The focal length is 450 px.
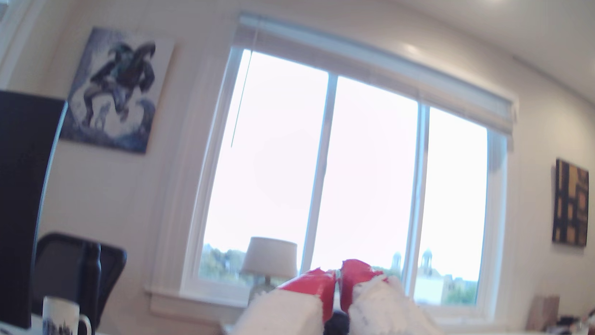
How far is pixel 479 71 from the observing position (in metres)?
2.614

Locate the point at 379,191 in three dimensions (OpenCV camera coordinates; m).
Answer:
(0.432, 0.126, 2.327)

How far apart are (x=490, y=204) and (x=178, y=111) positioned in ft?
6.166

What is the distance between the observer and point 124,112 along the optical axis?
1.978m

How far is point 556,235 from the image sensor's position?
2582 millimetres

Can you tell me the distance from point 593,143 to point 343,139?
7.469 feet

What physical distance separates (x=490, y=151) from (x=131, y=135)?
2096 millimetres

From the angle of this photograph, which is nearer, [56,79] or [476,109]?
[56,79]

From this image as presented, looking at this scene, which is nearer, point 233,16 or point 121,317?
point 121,317

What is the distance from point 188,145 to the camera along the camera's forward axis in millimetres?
2039

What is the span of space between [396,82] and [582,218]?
1.824 meters

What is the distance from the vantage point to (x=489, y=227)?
249.9cm

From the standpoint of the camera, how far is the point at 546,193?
2602 mm

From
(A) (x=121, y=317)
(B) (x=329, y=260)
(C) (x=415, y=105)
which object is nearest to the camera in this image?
(A) (x=121, y=317)

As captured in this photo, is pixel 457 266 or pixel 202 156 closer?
pixel 202 156

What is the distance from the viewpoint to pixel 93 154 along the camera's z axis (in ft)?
6.254

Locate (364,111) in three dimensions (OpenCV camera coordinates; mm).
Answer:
(359, -306, 2383)

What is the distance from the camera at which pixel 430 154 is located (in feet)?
8.114

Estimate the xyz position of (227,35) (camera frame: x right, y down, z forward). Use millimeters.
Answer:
(-362, -684, 2194)

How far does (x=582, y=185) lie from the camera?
9.013ft

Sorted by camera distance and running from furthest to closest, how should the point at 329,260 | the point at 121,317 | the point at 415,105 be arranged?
the point at 415,105, the point at 329,260, the point at 121,317

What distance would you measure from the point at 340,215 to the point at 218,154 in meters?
0.678

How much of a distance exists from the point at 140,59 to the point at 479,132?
203.3 cm
